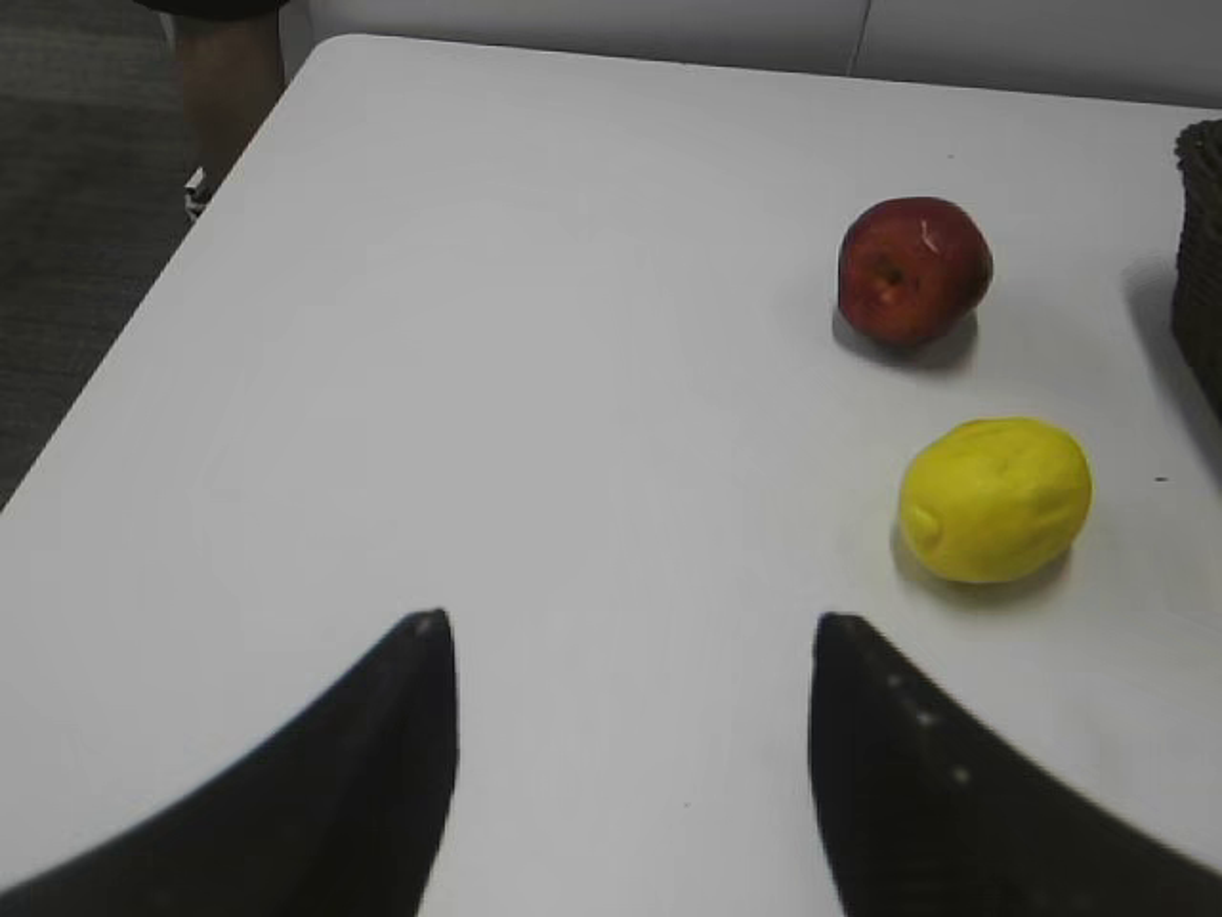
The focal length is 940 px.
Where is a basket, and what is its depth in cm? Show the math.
Location: (1198, 287)
Endpoints: (1197, 125), (1197, 375)
Size in pixels = 375 - 125 = 250 px
Real size ≈ 11.3 cm
Depth = focal length * real size / size in pixels = 940 * 11.3 / 250 = 42.5 cm
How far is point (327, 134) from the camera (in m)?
0.563
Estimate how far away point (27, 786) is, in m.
0.328
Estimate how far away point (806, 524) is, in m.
0.385
